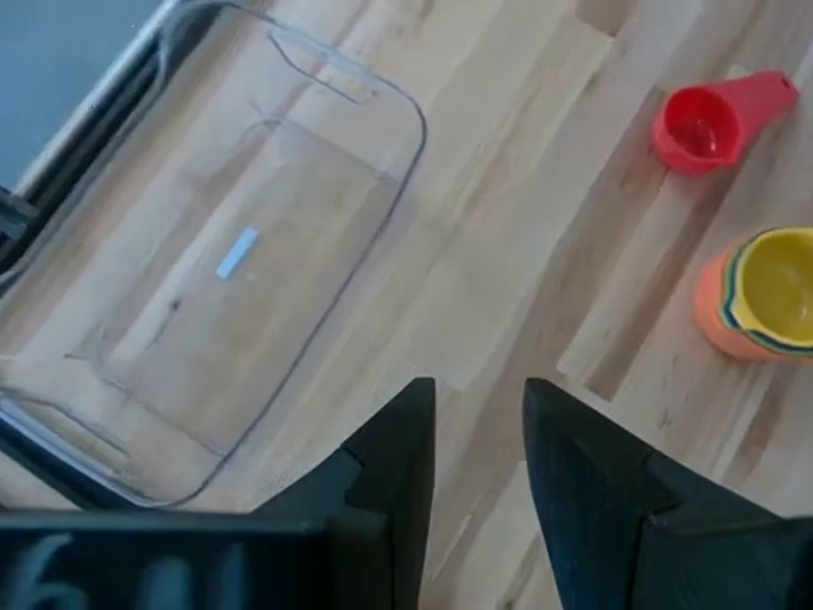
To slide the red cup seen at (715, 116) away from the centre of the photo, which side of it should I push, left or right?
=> left
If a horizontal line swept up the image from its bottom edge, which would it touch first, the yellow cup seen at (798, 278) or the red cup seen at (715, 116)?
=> the yellow cup
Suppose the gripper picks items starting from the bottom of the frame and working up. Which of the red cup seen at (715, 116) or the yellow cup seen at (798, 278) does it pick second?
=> the red cup
